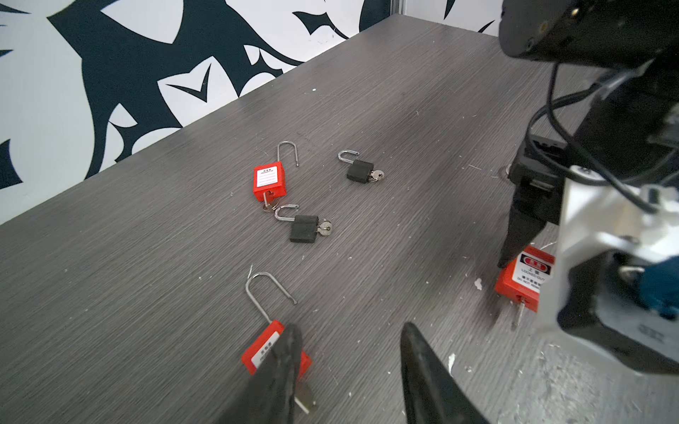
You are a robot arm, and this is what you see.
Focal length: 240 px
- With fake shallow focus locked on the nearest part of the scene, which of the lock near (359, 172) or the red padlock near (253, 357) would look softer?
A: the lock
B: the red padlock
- A
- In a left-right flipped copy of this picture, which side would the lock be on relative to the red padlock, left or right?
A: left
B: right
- A
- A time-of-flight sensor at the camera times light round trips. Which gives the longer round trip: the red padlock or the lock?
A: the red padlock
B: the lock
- B
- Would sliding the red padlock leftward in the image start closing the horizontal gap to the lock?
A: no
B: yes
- A
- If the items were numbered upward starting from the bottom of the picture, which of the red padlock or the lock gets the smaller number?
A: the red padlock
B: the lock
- A
